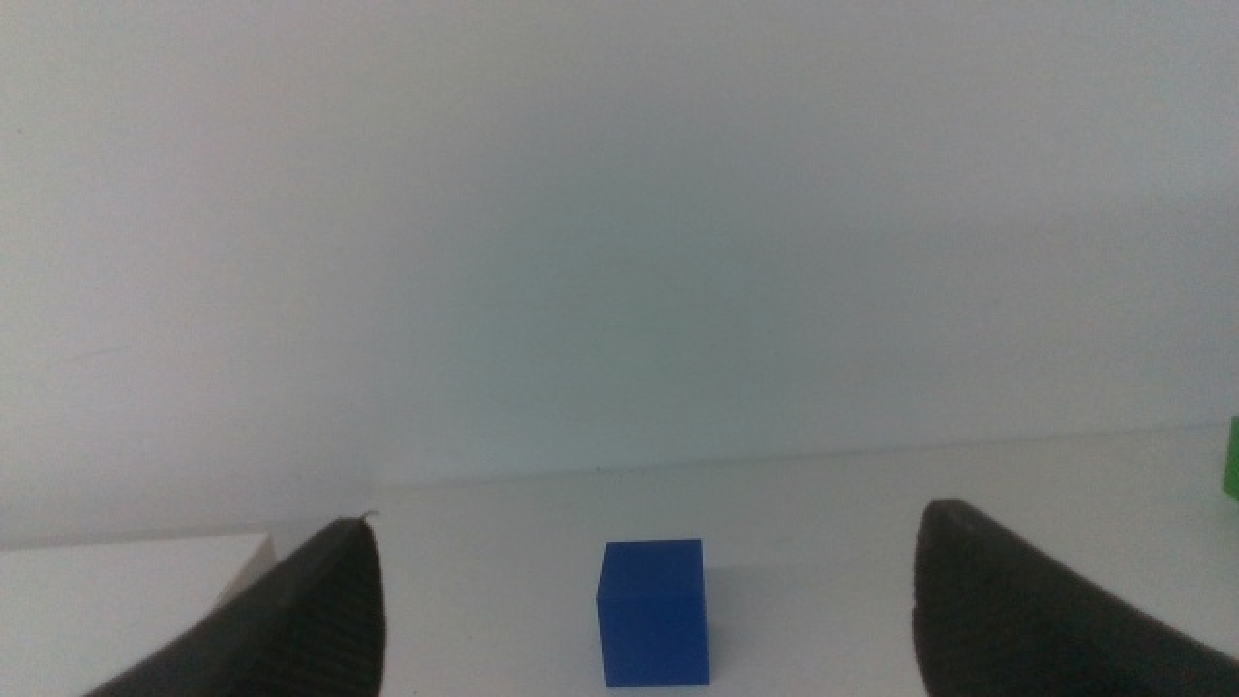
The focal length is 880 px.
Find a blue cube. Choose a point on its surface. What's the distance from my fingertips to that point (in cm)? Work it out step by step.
Where the fingertips would meet: pixel (647, 577), depth: about 11.9 cm
Blue cube: pixel (651, 610), depth: about 41.2 cm
Ahead = object depth - fingertip depth = 41.2 - 11.9 = 29.3 cm
Right of the fingertips: about 1.2 cm
Down from the fingertips: about 9.2 cm
Straight-line distance = sqrt(ahead^2 + right^2 + down^2) = sqrt(29.3^2 + 1.2^2 + 9.2^2) = 30.7 cm
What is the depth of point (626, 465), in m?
0.66
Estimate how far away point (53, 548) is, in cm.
61.2
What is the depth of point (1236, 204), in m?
0.60
